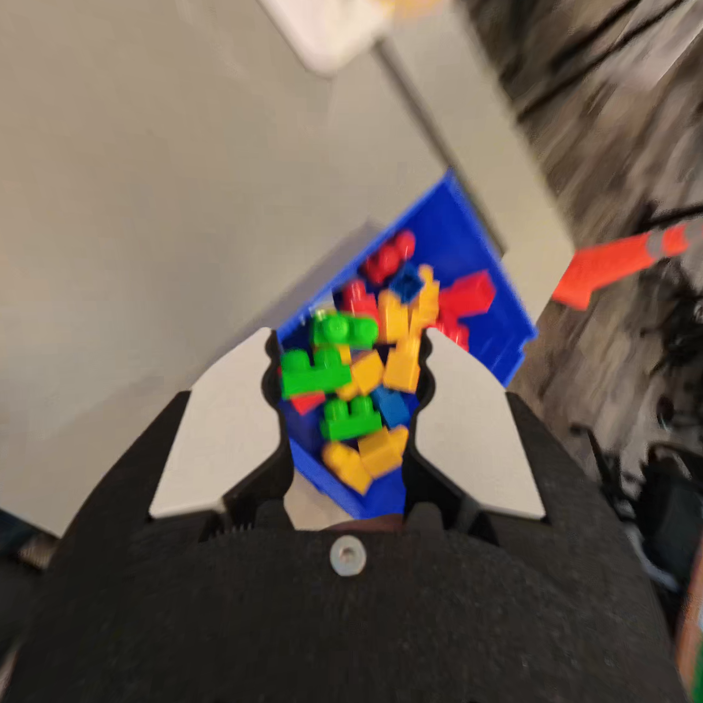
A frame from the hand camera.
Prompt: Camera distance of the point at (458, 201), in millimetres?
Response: 296 mm from the camera.

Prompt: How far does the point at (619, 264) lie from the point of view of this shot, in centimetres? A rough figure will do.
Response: 142 cm from the camera.

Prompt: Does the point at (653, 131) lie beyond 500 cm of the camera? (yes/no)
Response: no

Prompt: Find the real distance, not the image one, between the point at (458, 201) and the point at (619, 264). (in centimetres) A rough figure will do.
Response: approx 166 cm

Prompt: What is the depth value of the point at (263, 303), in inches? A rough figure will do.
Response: Its depth is about 12 in.

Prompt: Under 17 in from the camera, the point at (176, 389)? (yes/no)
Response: yes

